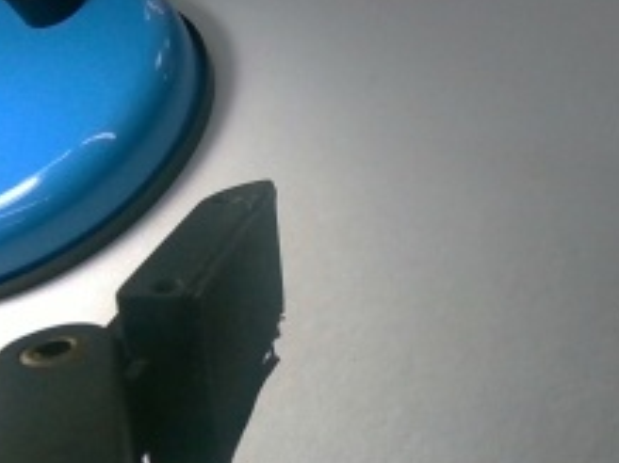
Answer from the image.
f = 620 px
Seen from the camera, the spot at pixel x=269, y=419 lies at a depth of 153 mm.
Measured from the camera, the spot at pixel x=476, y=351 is 146 mm away.
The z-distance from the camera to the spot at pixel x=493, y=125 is 184 mm.
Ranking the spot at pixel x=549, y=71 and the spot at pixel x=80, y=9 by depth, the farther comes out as the spot at pixel x=80, y=9.
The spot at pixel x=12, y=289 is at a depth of 199 mm.
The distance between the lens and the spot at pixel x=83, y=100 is 205 mm.
